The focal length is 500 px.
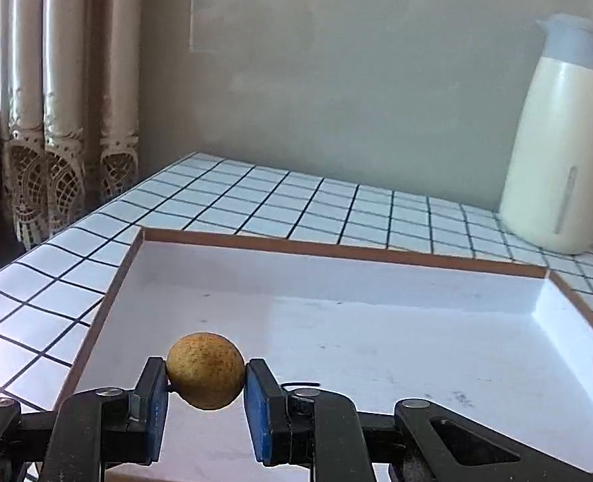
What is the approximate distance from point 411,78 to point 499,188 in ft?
0.618

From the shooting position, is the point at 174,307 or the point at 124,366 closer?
the point at 124,366

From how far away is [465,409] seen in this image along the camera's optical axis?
0.277m

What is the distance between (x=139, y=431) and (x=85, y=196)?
615 millimetres

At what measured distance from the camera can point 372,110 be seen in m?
0.645

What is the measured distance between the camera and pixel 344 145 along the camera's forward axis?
66.9 centimetres

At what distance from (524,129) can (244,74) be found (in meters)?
0.378

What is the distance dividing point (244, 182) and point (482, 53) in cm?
35.6

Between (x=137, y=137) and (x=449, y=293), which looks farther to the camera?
(x=137, y=137)

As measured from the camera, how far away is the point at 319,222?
0.522m

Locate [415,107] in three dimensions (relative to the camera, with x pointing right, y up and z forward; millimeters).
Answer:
(161, 174, 631)

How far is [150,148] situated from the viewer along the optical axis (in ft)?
2.381

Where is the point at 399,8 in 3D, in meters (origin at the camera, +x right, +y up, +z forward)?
(0.143, 0.298, 0.590)

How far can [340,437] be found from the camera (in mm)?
85

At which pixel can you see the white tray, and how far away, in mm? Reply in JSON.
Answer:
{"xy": [570, 308], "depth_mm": 342}

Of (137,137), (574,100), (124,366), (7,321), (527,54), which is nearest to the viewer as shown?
(124,366)

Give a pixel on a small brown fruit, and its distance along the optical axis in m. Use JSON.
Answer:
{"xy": [206, 369], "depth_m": 0.133}

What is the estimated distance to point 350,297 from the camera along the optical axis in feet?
1.215

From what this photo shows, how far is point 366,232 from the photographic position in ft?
1.683
